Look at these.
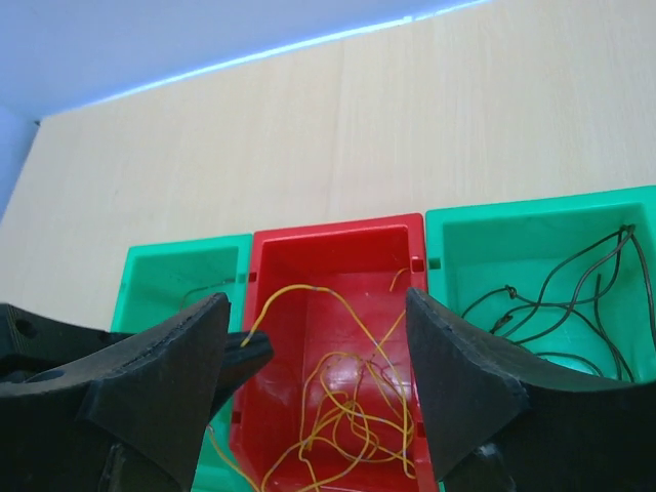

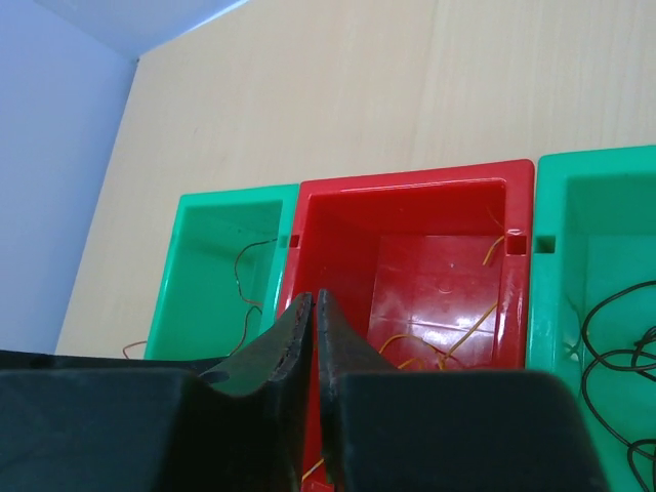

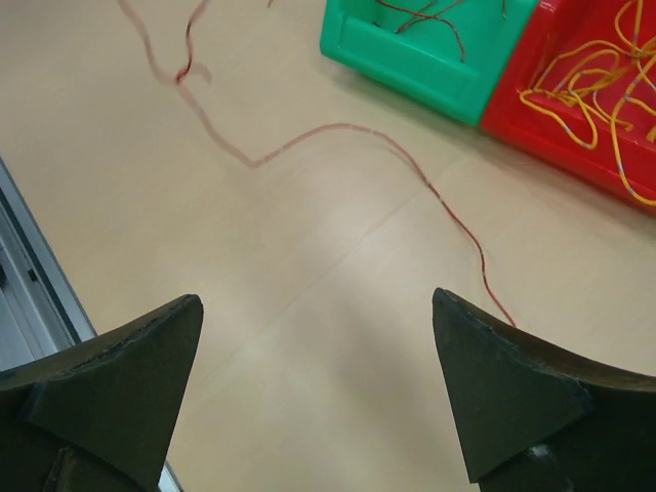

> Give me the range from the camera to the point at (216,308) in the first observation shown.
5.2 inches
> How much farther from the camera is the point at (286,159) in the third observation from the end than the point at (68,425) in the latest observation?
13.2 inches
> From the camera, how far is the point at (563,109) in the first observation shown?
12.7 inches
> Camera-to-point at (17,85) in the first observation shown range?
23.0 inches
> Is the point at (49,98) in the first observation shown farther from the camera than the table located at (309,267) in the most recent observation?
yep
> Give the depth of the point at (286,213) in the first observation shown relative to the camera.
15.1 inches
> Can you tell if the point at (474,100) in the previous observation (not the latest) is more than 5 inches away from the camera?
yep
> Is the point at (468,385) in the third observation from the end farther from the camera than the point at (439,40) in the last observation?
nope
